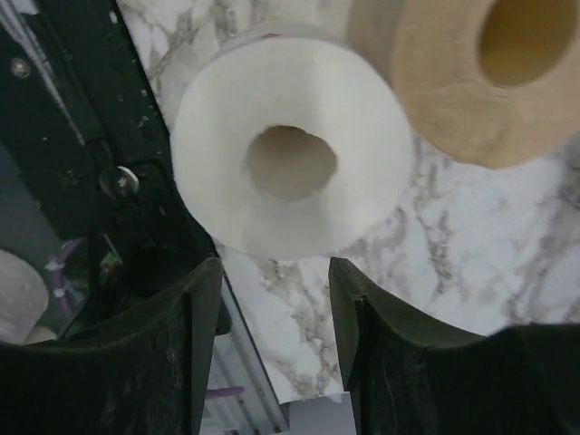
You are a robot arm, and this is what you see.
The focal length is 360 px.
Query: Coming at the tan roll seen at (x=471, y=72) from the side nearest the gripper: is that from the left or right in the image?
Options: right | left
Result: left
Query: Suppose someone rolled the tan roll seen at (x=471, y=72) directly at the white roll seen at (x=288, y=163). Would it head toward the left or right of the photo?
Options: right | left
Result: left
